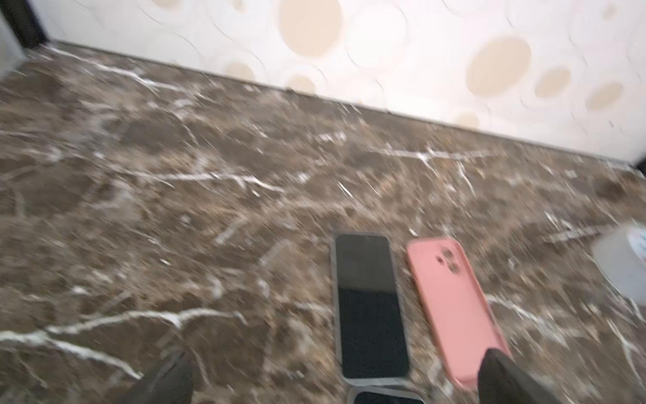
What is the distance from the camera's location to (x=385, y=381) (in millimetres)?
259

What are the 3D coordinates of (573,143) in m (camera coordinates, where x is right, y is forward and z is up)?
(0.535, 0.599, 0.116)

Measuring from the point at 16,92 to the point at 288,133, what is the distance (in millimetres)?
353

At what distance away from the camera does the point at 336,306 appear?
289 mm

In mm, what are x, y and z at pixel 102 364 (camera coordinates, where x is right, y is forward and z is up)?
(-176, 236, -121)

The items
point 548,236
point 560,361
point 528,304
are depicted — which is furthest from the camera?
point 548,236

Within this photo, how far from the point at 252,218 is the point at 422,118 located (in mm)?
406

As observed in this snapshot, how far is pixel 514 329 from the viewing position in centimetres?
31.7

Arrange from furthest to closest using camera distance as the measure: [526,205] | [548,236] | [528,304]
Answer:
[526,205] → [548,236] → [528,304]

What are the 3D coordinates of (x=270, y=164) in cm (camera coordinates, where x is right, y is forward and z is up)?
(-7.0, 39.7, 4.7)

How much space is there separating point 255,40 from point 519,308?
528mm

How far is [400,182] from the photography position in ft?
1.388

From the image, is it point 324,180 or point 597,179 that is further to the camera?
point 597,179

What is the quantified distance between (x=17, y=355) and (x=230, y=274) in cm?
16.3

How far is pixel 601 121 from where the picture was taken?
556 mm

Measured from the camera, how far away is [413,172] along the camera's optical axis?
1.445ft

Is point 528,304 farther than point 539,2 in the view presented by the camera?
No

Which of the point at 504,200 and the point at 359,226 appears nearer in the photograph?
the point at 359,226

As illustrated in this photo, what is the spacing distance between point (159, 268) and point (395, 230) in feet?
0.876

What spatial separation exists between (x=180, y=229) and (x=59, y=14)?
16.96 inches

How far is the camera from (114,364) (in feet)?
0.780

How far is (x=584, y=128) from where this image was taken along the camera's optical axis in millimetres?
571

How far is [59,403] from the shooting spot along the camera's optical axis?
8.60 inches
